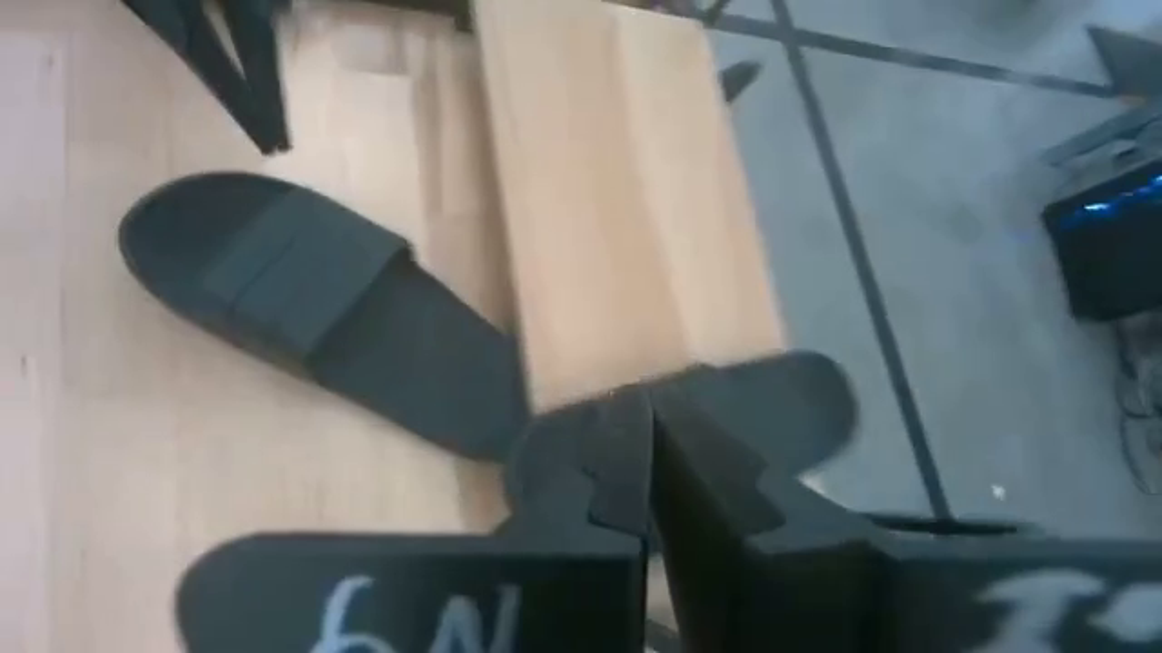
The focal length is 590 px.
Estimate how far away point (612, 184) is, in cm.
40.2
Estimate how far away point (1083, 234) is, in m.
2.303
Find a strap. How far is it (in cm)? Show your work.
Pixel: (296, 269)
Opposite edges: (242, 327), (349, 211)
Span in pixels = sqrt((349 - 242)**2 + (327 - 211)**2) = 158 px
Actual span ~ 7.9 cm
Depth = focal length * actual span / span in pixels = 590 * 7.9 / 158 = 29.5 cm
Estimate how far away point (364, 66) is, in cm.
39.6
